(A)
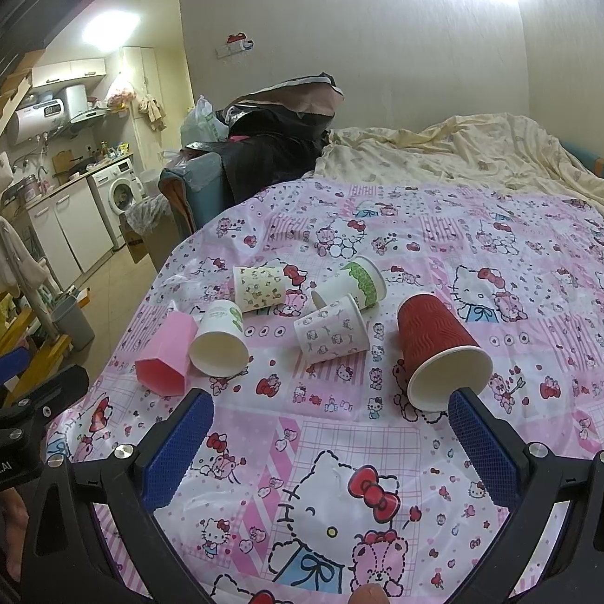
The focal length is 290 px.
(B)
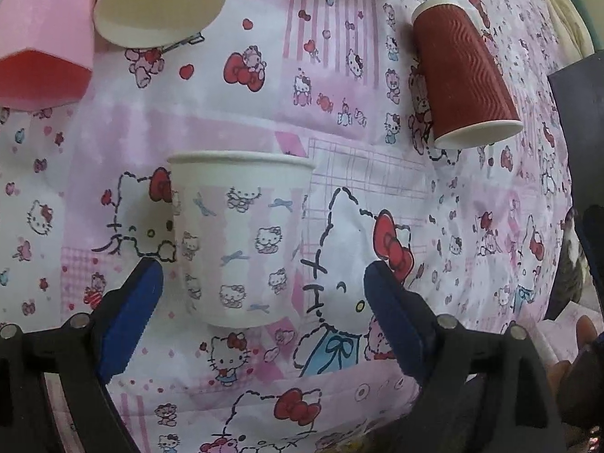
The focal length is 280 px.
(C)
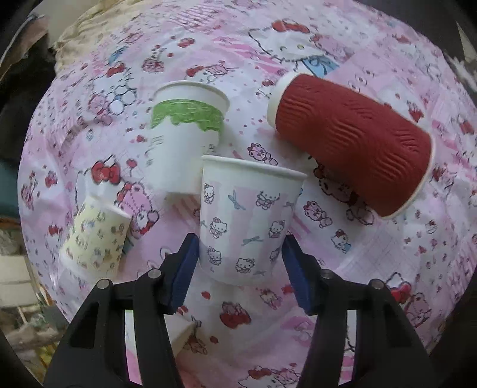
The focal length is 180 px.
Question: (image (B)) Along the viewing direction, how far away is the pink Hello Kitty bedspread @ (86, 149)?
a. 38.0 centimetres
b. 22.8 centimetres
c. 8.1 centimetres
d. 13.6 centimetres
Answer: d

